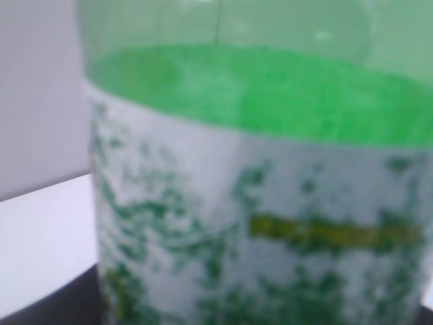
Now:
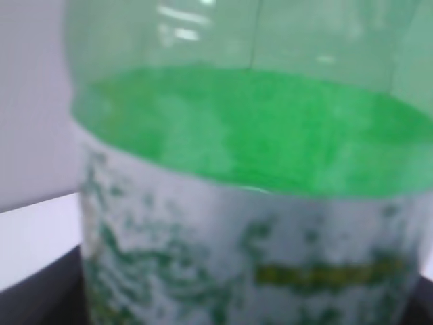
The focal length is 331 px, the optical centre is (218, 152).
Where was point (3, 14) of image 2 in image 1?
out of view
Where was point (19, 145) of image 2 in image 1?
out of view
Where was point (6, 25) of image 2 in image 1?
out of view
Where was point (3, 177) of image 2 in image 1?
out of view
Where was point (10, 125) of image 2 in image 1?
out of view
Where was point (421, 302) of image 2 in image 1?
on the gripper
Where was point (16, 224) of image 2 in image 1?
out of view
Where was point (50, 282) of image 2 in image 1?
on the gripper
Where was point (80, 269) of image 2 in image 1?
on the gripper
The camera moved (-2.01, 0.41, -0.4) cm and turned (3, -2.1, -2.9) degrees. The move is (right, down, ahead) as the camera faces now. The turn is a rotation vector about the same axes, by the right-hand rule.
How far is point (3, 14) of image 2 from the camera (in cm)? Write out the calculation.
In image 1: out of view, so can't triangulate
Depth by eye ≈ 23.1 cm
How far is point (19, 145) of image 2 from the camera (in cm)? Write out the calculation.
In image 1: out of view, so can't triangulate
Depth by eye ≈ 26.4 cm
